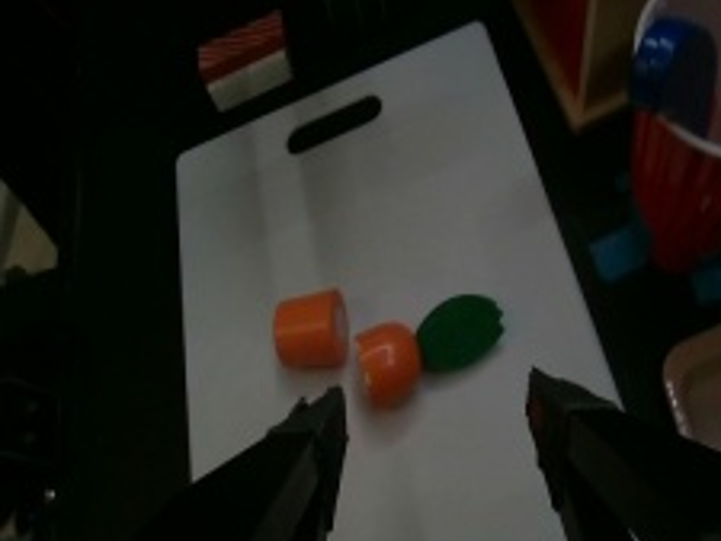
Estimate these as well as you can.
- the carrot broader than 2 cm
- yes
